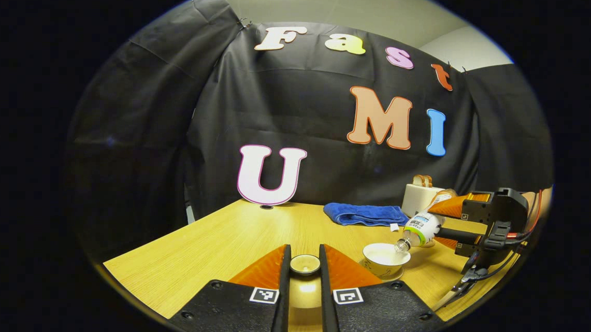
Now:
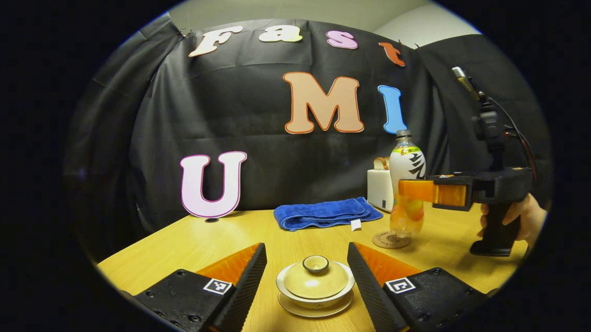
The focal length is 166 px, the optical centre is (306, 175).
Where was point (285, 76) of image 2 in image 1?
[352, 89]
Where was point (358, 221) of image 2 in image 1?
[395, 225]
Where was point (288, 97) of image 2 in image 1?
[352, 108]
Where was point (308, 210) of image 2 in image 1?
[356, 210]
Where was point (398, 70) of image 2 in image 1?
[445, 94]
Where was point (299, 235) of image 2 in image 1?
[349, 229]
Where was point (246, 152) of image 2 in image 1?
[307, 151]
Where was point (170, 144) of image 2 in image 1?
[233, 131]
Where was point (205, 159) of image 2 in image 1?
[267, 150]
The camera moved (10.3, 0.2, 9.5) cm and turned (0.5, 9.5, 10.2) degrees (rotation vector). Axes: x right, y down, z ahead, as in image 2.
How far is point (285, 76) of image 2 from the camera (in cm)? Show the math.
Match in image 1: (352, 89)
Lens distortion: too large to triangulate
Depth by eye ≈ 59.2 cm
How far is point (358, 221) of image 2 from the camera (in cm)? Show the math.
Match in image 1: (395, 225)
Lens distortion: too large to triangulate
Depth by eye ≈ 43.1 cm
